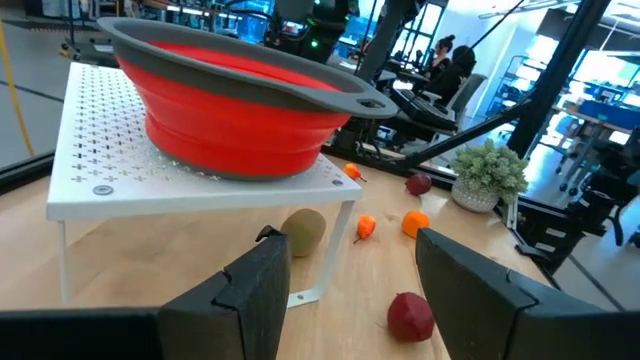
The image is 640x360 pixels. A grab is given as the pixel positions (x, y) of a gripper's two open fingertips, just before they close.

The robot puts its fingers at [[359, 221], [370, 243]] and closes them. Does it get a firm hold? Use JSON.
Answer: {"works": true}

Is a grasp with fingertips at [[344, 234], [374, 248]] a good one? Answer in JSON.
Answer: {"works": false, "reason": "misses"}

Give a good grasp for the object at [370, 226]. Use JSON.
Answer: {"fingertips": [[349, 225], [377, 237]]}

